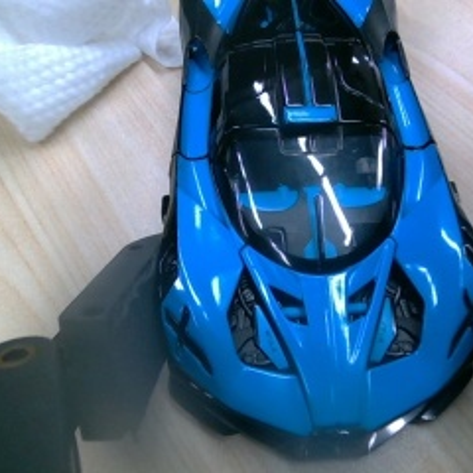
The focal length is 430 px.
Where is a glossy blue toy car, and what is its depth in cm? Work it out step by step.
Position in the image: (324, 296)
Endpoints: (166, 227), (470, 227)
Apparent size = 470 − 166 = 304 px
Real size ≈ 5.6 cm
Depth = focal length × real size / apparent size = 430 × 5.6 / 304 = 7.9 cm
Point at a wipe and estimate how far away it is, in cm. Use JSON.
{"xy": [38, 54], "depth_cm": 13.5}
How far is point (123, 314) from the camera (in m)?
0.066
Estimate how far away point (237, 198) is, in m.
0.080
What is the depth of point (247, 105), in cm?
8.2
